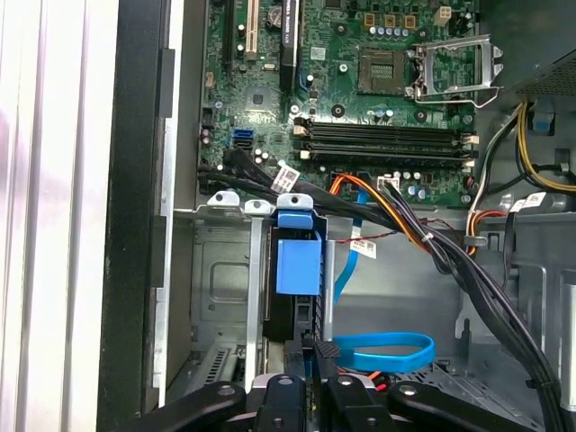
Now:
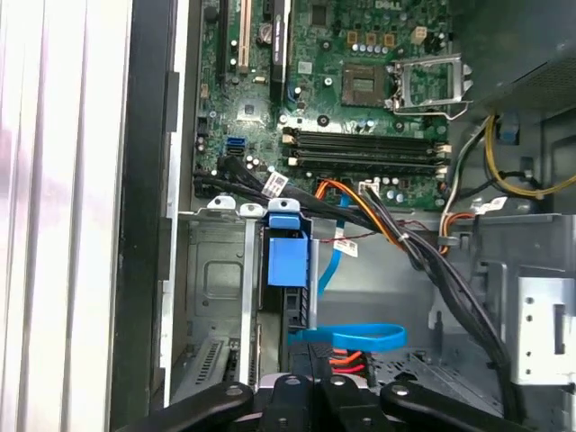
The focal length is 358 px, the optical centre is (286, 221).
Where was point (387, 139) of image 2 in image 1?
[407, 129]
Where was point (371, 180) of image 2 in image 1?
[390, 175]
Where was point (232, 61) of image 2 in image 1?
[239, 47]
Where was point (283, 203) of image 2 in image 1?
[294, 199]
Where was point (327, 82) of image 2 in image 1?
[342, 68]
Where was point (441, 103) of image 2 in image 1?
[468, 89]
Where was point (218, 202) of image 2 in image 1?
[219, 198]
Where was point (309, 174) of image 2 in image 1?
[322, 168]
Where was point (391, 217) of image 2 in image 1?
[414, 215]
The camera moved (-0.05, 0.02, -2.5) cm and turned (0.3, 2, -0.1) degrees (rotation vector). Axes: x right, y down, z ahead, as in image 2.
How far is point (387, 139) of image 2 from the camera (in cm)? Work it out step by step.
In image 1: (407, 129)
Lens distortion: small
Without the rotation = (407, 129) rotated by (-0.3, -2, 0.1) degrees = (393, 132)
Shift in y = 132 − 139 = -7 px, too small to triangulate
Depth by eye ≈ 34.2 cm
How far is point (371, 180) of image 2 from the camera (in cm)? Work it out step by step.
In image 1: (390, 175)
Lens distortion: small
Without the rotation = (390, 175) rotated by (-0.3, -2, 0.1) degrees = (377, 177)
Shift in x = 377 − 371 = 6 px, too small to triangulate
Depth by eye ≈ 33.8 cm
